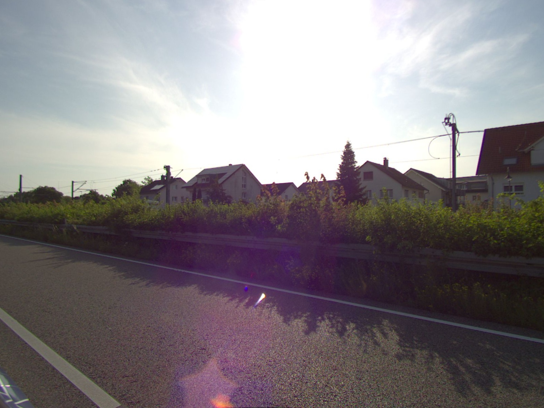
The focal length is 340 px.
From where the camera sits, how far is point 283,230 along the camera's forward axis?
24.8 ft

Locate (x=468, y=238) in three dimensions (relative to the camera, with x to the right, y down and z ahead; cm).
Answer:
(296, 51, 520)

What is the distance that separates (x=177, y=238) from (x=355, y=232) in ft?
18.5

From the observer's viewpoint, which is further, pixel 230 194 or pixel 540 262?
pixel 230 194

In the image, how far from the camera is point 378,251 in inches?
242

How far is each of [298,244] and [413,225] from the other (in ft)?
7.84

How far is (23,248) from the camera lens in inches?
523

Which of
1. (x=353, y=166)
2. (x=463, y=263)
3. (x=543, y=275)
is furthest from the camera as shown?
(x=353, y=166)

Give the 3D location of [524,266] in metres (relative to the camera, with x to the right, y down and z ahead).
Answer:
(3.51, 0.84, 4.81)

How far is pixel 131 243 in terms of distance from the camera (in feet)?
38.3

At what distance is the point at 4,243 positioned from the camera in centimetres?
1563

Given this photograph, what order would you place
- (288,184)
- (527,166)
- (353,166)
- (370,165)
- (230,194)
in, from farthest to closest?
(288,184)
(230,194)
(370,165)
(353,166)
(527,166)

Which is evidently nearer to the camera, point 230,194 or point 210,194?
point 210,194

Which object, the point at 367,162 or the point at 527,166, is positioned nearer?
the point at 527,166

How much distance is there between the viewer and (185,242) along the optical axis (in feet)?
33.6

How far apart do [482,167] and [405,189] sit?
14.9 meters

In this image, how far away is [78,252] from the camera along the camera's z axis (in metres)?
11.8

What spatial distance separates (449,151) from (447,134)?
3.35 ft

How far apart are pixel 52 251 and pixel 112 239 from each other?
2.04m

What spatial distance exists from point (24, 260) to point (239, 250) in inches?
269

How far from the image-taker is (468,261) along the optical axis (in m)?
5.19

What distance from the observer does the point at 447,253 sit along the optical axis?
5.37 metres

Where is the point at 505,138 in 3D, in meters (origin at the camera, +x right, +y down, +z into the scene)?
(24.97, -6.79, 36.92)
